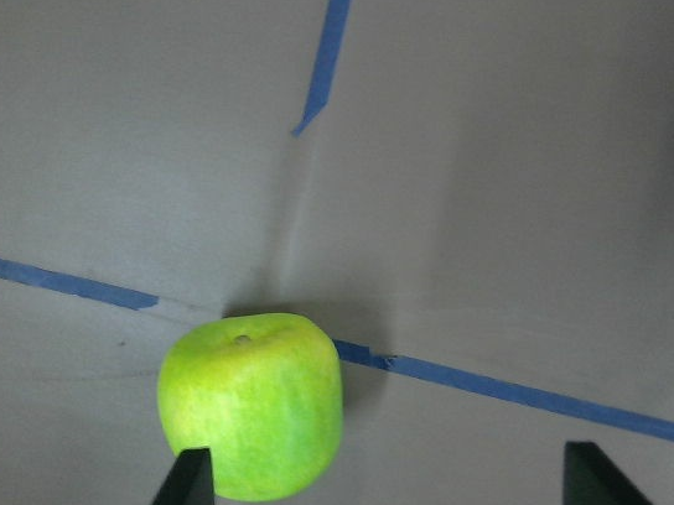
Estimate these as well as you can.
Operator: Checking: how far is the surface at (243, 112) from my camera right now?
[A] 27.6 centimeters
[B] 18.9 centimeters
[C] 8.8 centimeters
[D] 12.9 centimeters
Robot: [A]
Operator: How far does the camera sit from the surface at (451, 373)?
[A] 29.2 centimeters
[B] 16.4 centimeters
Robot: [A]
Operator: Tell me the distance from the viewpoint to the surface at (363, 128).
[A] 13.7 centimeters
[B] 27.5 centimeters
Robot: [B]
Operator: What's the depth to the surface at (611, 124)?
[A] 58.6 centimeters
[B] 26.9 centimeters
Robot: [B]
Operator: Determine whether the surface at (428, 230) is located at a distance greater than 60 centimeters from the camera.
[A] Yes
[B] No
Robot: [B]
